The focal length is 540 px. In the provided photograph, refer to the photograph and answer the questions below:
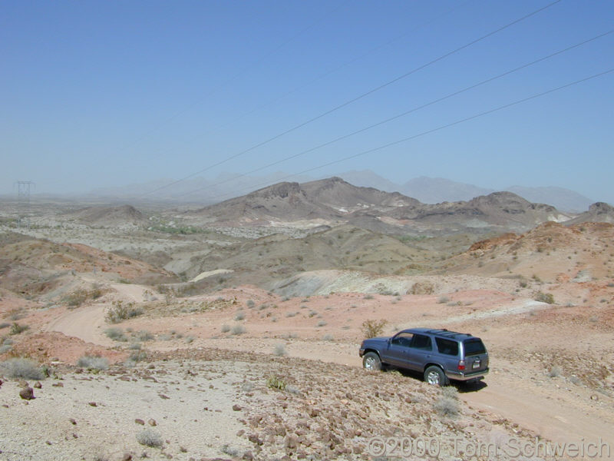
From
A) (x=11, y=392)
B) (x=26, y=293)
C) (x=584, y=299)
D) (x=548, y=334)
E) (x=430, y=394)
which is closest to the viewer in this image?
(x=11, y=392)

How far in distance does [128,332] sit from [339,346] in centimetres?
1166

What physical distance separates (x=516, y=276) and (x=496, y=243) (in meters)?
19.0

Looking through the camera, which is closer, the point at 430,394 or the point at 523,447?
the point at 523,447

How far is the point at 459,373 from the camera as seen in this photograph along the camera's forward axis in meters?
14.4

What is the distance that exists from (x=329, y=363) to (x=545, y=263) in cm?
3397

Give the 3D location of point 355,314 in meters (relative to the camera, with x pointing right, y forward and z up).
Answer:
(2.61, 28.75, -4.50)

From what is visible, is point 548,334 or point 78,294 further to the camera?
point 78,294

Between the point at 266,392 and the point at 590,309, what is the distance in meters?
20.0

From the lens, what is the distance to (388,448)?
9844mm

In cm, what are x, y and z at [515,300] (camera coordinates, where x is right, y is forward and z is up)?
(1103, 2844, -372)

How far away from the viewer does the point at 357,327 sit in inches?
1029

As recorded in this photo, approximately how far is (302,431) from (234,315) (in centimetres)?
2208

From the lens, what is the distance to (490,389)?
1566 centimetres

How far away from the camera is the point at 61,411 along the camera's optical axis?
28.7 feet

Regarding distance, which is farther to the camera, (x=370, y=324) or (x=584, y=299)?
(x=584, y=299)

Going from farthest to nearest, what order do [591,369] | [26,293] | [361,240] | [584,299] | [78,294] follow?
1. [361,240]
2. [26,293]
3. [78,294]
4. [584,299]
5. [591,369]

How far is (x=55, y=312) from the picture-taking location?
3366cm

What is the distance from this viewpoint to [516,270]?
44.9 meters

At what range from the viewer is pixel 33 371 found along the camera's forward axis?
420 inches

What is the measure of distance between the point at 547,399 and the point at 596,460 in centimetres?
403

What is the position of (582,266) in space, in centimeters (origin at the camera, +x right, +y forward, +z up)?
(2237, 4369, -290)

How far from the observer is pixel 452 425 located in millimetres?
11672
